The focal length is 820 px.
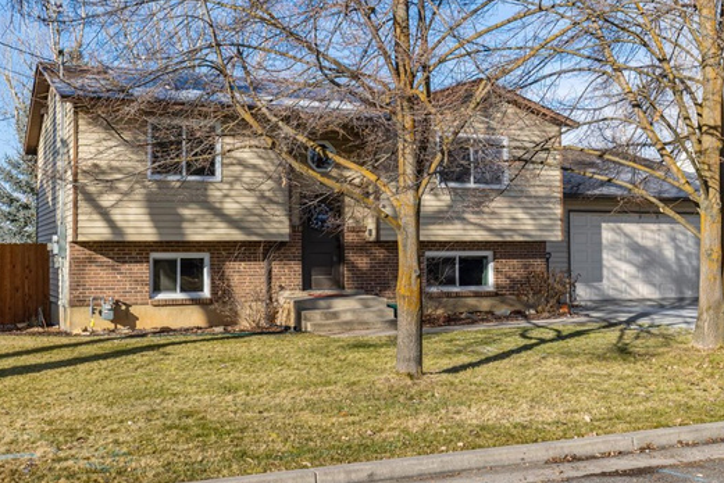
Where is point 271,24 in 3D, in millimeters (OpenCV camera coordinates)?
(-986, -2372, 8930)

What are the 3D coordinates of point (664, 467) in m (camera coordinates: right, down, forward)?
(2.38, 1.78, 6.49)

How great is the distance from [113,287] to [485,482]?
11415mm

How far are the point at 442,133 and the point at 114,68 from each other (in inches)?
154

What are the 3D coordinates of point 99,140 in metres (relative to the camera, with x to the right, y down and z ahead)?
(-4.69, -1.80, 14.53)

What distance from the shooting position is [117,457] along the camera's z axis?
6.25m

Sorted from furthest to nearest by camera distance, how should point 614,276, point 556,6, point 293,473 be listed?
point 614,276
point 556,6
point 293,473

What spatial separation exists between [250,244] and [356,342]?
4.56 m

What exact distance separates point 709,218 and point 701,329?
5.19 ft

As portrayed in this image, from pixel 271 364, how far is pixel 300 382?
57.7 inches

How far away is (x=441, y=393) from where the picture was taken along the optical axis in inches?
349

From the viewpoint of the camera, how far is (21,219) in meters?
30.0

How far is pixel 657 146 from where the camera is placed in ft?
36.9

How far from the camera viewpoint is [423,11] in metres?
9.48

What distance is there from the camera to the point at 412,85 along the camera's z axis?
9.33 metres

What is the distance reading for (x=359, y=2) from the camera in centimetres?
903

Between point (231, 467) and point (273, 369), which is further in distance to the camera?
point (273, 369)

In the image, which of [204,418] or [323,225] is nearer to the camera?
[204,418]

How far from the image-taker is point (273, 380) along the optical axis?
9.73m

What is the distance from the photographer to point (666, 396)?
29.2ft

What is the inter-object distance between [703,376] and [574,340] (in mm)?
3306

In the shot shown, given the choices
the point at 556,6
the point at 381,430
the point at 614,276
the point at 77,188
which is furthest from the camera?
the point at 614,276
